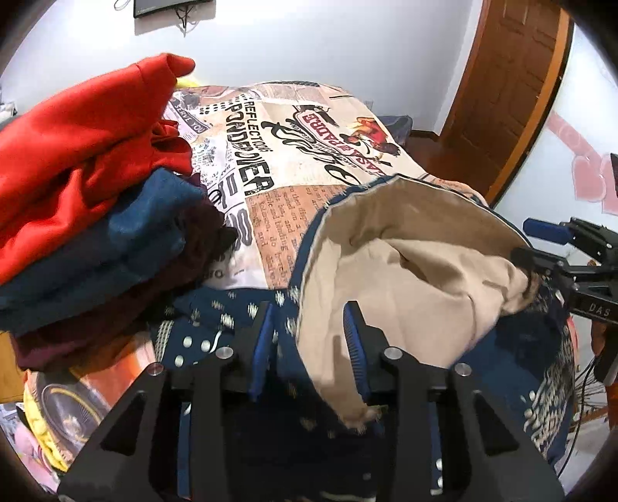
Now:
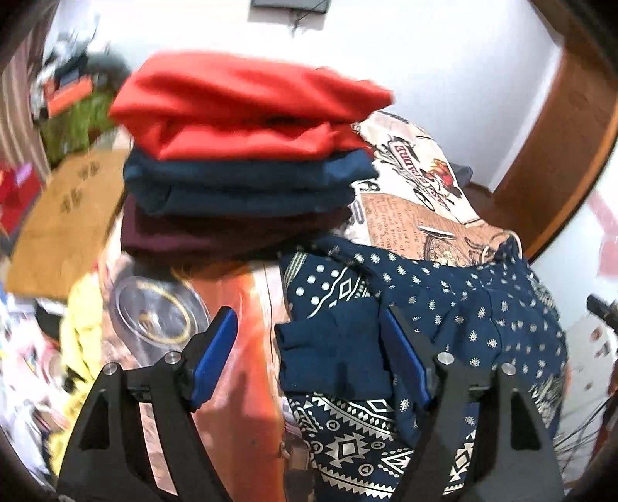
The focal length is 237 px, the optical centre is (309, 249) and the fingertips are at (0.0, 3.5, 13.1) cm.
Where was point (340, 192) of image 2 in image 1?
[159, 241]
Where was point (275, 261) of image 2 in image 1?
[150, 333]
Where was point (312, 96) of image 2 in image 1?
[43, 146]
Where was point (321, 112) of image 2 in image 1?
[62, 159]
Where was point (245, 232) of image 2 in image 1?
[103, 316]
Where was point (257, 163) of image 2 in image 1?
[43, 261]
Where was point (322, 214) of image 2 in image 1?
[158, 274]
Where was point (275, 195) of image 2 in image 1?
[83, 284]
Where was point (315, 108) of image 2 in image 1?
[52, 160]
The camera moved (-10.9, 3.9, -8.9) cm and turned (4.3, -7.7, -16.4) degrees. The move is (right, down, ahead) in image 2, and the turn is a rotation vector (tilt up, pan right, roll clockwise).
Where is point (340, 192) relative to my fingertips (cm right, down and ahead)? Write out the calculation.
Same point in image 1: (159, 241)
Lens distortion: too large to triangulate
Depth by eye ≈ 23.0 cm
Right of the camera ≈ 3.1 cm
Down from the camera ≈ -5.7 cm
Offset = (right, down, depth) - fingertips = (3.1, -5.7, 23.0) - (0.0, 3.5, 13.1) = (3.1, -9.2, 9.9) cm
Would the fingertips close on that exact spot? no
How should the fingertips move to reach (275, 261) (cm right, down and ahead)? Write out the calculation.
Same point in image 1: (150, 333)
Lens distortion: too large to triangulate
Depth by eye ≈ 30.0 cm
Right of the camera = (x - centre x) * depth / focal length = (275 - 309) * 30.0 / 237 = -4.3 cm
Down from the camera = (y - centre y) * depth / focal length = (261 - 249) * 30.0 / 237 = 1.5 cm
Offset = (right, down, depth) - fingertips = (-4.3, 1.5, 30.0) - (0.0, 3.5, 13.1) = (-4.3, -2.0, 16.9) cm
Would the fingertips close on that exact spot? no
